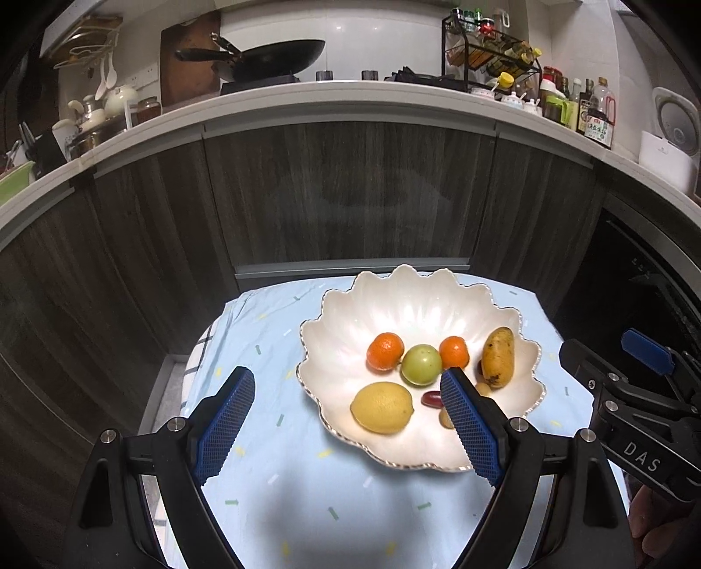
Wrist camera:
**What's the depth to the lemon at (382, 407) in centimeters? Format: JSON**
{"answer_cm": 23.4}

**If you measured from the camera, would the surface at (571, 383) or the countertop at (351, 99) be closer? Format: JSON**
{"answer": "surface at (571, 383)"}

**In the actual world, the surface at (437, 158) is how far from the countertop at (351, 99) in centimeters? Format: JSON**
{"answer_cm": 20.4}

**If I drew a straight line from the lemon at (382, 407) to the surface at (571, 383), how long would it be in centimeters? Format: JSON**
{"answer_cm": 29.7}

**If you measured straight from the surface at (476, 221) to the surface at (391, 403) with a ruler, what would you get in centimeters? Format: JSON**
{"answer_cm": 49.1}

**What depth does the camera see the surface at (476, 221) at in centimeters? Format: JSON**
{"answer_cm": 55.2}

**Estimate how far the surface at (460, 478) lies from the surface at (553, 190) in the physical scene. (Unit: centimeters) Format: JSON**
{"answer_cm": 66.1}

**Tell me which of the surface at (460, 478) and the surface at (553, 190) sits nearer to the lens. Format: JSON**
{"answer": "surface at (460, 478)"}

